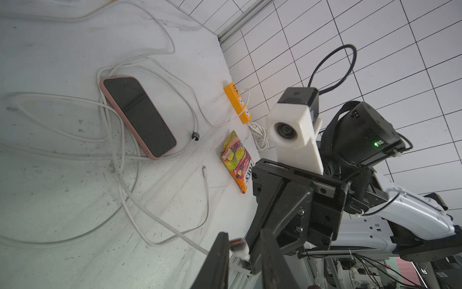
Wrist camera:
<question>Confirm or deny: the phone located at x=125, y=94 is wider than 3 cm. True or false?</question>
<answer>True.</answer>
